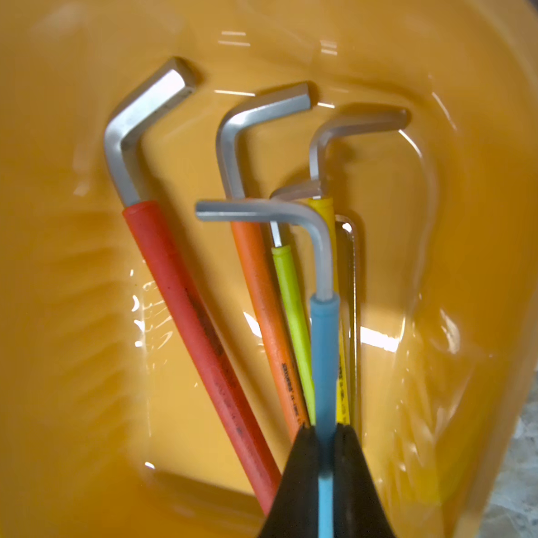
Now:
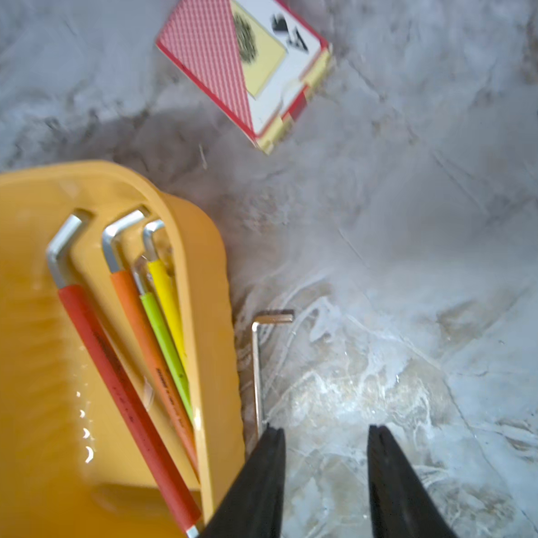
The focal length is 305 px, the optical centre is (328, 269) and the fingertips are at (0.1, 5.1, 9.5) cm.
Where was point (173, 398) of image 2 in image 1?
[297, 406]
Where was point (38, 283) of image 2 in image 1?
[85, 184]
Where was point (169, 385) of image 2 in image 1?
[295, 389]
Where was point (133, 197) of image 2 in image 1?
[289, 64]
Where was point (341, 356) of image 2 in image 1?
out of view
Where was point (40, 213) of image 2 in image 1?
[103, 40]
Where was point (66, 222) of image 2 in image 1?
[153, 81]
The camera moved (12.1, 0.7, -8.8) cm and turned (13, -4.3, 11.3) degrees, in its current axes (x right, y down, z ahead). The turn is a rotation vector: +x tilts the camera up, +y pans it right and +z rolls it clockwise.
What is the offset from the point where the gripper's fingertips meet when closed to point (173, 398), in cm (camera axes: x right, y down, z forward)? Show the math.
Match in image 1: (297, 406)
Lens distortion: small
Corrected for the turn = (297, 406) rotated by (-13, 4.3, -11.3) degrees = (356, 501)
Disparity in x = 356 - 173 = 183 px
Pixels from centre = 356 - 328 = 28 px
Depth = (focal length * move right - pixels from centre * move ahead) / disparity = (305 * 12.1 - 28 * (-8.8)) / 183 = (3690.5 - (-246.4)) / 183 = 3936.9 / 183 = 21.5 cm
Right of the camera: about -11.0 cm
Down from the camera: about 8.5 cm
From the fingertips = (right, down, depth) - fingertips = (-11.0, 8.5, 21.5) - (0.1, 5.1, 9.5) = (-11.1, 3.4, 12.0) cm
If I closed now, would that point be between the fingertips? no
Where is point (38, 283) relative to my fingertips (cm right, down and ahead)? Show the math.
Match in image 1: (85, 184)
Lens distortion: small
Corrected for the turn = (85, 184) rotated by (-13, 4.3, -11.3) degrees = (120, 300)
Disparity in x = 120 - 38 = 82 px
Pixels from centre = 120 - 328 = -208 px
Depth = (focal length * move right - pixels from centre * move ahead) / disparity = (305 * 12.1 - (-208) * (-8.8)) / 82 = (3690.5 - 1830.4) / 82 = 1860.1 / 82 = 22.7 cm
Right of the camera = (x - centre x) * depth / focal length = (38 - 328) * 22.7 / 305 = -21.6 cm
Down from the camera = (y - centre y) * depth / focal length = (283 - 269) * 22.7 / 305 = 1.0 cm
From the fingertips = (right, down, depth) - fingertips = (-21.6, 1.0, 22.7) - (0.1, 5.1, 9.5) = (-21.7, -4.1, 13.2) cm
If I closed now, would that point be between the fingertips? no
